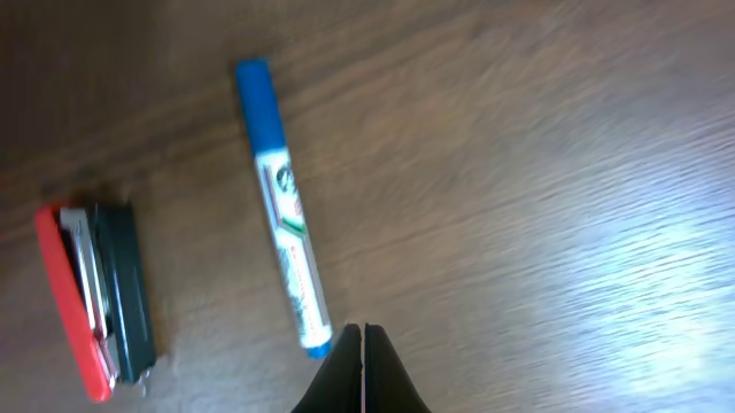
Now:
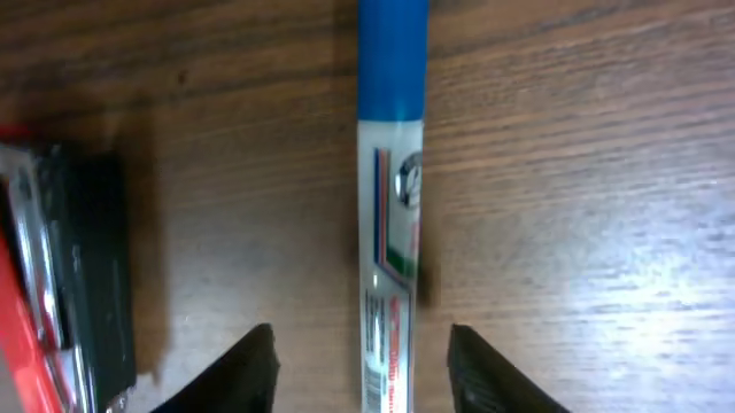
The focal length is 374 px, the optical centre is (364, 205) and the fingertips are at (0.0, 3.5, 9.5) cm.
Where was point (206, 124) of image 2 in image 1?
[179, 178]
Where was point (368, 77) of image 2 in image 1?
[253, 130]
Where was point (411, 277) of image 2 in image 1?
[299, 230]
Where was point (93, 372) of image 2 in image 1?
[128, 349]
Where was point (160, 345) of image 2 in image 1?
[170, 330]
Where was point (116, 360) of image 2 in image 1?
[141, 340]
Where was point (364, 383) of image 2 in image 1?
[293, 310]
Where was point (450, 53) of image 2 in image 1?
[296, 116]
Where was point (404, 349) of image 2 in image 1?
[305, 265]
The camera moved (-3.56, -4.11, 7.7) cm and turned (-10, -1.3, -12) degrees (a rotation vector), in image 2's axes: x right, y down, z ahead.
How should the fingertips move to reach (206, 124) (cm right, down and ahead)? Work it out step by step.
Same point in image 1: (179, 178)
Lens distortion: small
Corrected for the turn = (179, 178) rotated by (10, 1.3, 12) degrees = (200, 73)
Parallax in y = 73 - 124 = -51 px
Pixels from centre = 73 - 205 = -132 px
Depth = (focal length × move down - pixels from centre × move ahead) / parallax = (374 × (-4.11) - (-132) × 7.7) / (-51) = (-1537.14 - (-1016.4)) / (-51) = -520.74 / (-51) = 10.2 cm
Right of the camera = (x - centre x) × depth / focal length = (206 - 364) × 10.2 / 374 = -4.3 cm
Down from the camera = (y - centre y) × depth / focal length = (124 - 205) × 10.2 / 374 = -2.2 cm
From the fingertips = (right, down, depth) - fingertips = (-4.3, -2.2, 10.2) - (0.0, 3.5, 9.5) = (-4.3, -5.7, 0.7) cm
Between the fingers? no
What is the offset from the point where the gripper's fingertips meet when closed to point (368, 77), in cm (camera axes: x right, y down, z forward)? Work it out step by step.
Same point in image 1: (253, 130)
Lens distortion: small
Corrected for the turn = (253, 130) rotated by (10, 1.3, 12) degrees = (282, 38)
Parallax in x = 282 - 368 = -86 px
Pixels from centre = 282 - 364 = -82 px
Depth = (focal length × move right - pixels from centre × move ahead) / parallax = (374 × (-3.56) - (-82) × 7.7) / (-86) = (-1331.44 - (-631.4)) / (-86) = -700.04 / (-86) = 8.1 cm
Right of the camera = (x - centre x) × depth / focal length = (368 - 364) × 8.1 / 374 = 0.1 cm
Down from the camera = (y - centre y) × depth / focal length = (77 - 205) × 8.1 / 374 = -2.8 cm
From the fingertips = (right, down, depth) - fingertips = (0.1, -2.8, 8.1) - (0.0, 3.5, 9.5) = (0.1, -6.3, -1.4) cm
Between the fingers? no
